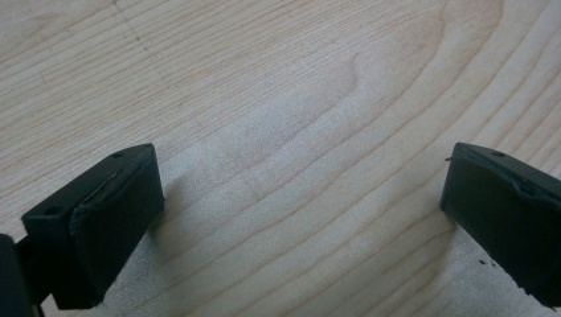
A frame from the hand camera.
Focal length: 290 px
> Of pixel (413, 213) and pixel (495, 175), is the latter farther from the camera?
A: No
B: Yes
A
> Tell me how far into the scene pixel (517, 81) sits, measured from the camera.
A: 0.45 metres
B: 0.12 metres
C: 0.23 metres
B
> Can you tell how far pixel (363, 263) is from the camera?
A: 0.09 metres
B: 0.02 metres
C: 0.05 metres
A
> What depth would a depth sensor at the camera report for pixel (342, 123)?
A: 0.23 metres
B: 0.11 metres
B
> How much distance lies between pixel (363, 263) and pixel (342, 123), point to point?
A: 0.05 metres
B: 0.11 metres
A
> How far is pixel (256, 299) to pixel (413, 213)?
A: 0.06 metres
B: 0.09 metres
A
